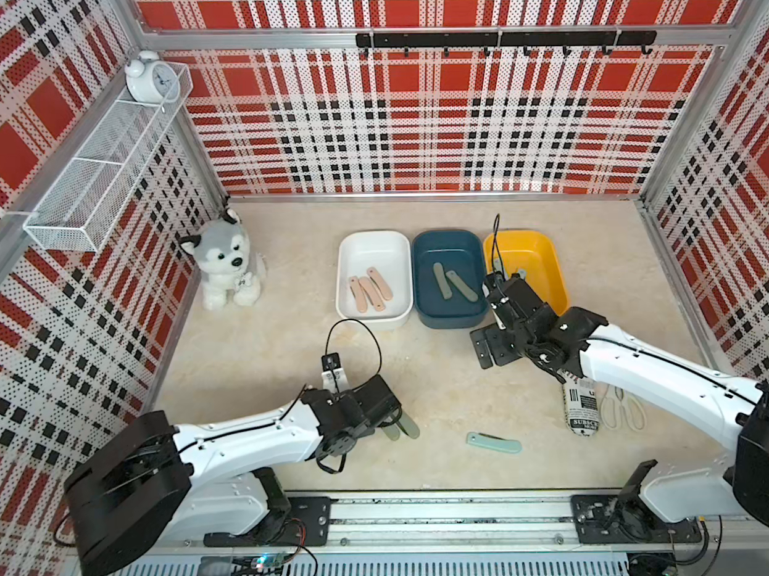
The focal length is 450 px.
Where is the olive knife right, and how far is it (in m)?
(471, 295), 1.032 m
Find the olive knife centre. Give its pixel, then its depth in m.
(439, 269), 1.076 m
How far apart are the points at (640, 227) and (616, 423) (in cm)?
54.9
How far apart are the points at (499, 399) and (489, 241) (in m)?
0.358
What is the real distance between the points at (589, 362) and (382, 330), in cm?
51.6
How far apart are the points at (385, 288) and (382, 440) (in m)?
0.341
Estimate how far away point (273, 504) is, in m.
0.638
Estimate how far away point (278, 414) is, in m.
0.559
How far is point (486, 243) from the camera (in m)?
1.054
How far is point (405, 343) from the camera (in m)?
0.973
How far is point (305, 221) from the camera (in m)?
1.203
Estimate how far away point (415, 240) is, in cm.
106.1
